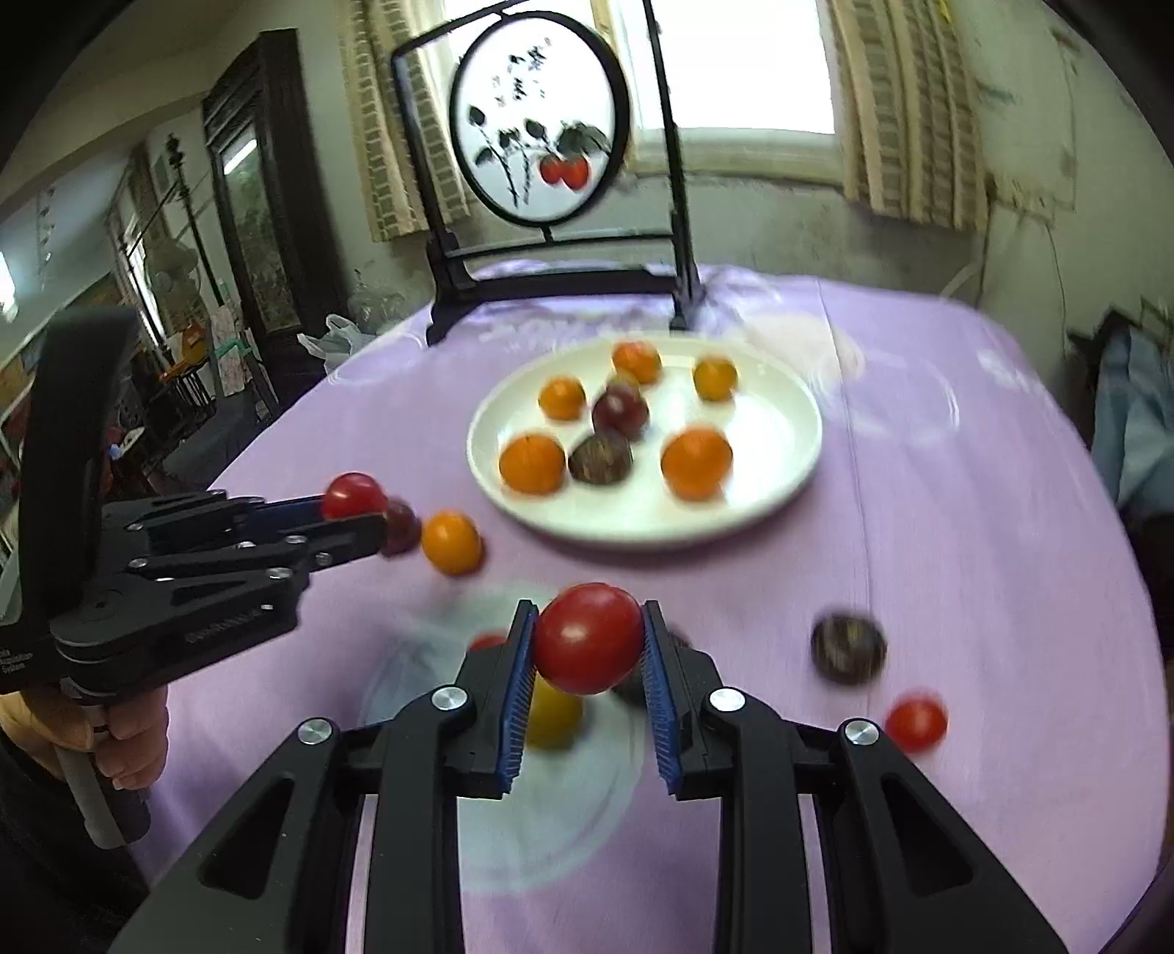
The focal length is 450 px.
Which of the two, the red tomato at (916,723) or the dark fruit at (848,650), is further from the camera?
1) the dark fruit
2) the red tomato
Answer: 1
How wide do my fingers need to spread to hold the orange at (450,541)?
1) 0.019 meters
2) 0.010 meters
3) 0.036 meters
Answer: 3
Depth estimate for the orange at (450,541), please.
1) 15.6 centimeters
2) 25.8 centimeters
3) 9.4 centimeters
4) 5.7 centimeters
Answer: 2
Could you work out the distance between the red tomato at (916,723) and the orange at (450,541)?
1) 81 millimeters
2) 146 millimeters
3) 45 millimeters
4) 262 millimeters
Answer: 4
